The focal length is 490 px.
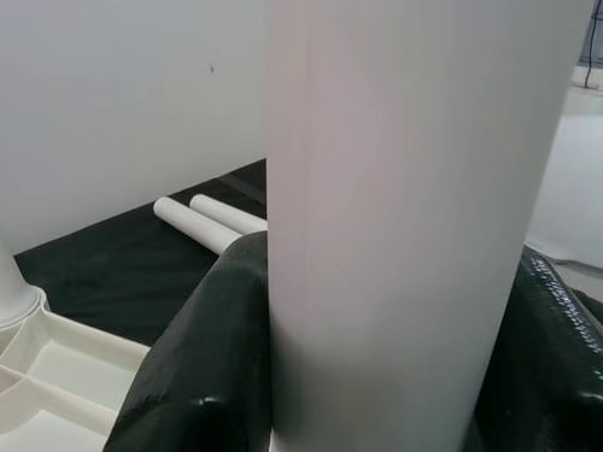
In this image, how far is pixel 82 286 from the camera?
48.6 centimetres

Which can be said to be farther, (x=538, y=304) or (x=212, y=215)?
(x=212, y=215)

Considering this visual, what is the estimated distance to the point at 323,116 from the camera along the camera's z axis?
5.4 cm

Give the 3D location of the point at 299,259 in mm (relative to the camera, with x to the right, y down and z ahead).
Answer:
(0, 4, 60)

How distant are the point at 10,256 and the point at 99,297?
0.315ft

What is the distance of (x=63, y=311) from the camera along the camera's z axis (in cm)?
45.3

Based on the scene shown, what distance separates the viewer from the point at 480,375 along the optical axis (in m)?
0.068

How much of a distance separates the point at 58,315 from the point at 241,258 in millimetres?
433

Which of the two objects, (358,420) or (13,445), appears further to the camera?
(13,445)

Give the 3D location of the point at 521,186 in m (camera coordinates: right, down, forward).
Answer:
(0.025, -0.005, 0.055)

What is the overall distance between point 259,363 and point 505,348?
1.32 inches

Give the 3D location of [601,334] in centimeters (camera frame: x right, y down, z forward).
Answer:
(3.7, 1.3, 5.9)

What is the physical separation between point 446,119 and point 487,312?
2.6cm

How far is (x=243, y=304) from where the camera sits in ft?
0.216

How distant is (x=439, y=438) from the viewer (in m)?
0.070

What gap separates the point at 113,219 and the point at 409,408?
0.580 metres

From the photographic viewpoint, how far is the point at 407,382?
6.3 centimetres

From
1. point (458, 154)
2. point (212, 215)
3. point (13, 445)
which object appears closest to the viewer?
point (458, 154)

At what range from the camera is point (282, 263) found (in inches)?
2.48

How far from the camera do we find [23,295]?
405 millimetres

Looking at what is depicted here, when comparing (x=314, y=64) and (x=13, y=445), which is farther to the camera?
(x=13, y=445)

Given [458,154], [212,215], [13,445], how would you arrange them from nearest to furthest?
1. [458,154]
2. [13,445]
3. [212,215]

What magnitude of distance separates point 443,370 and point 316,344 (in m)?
0.017
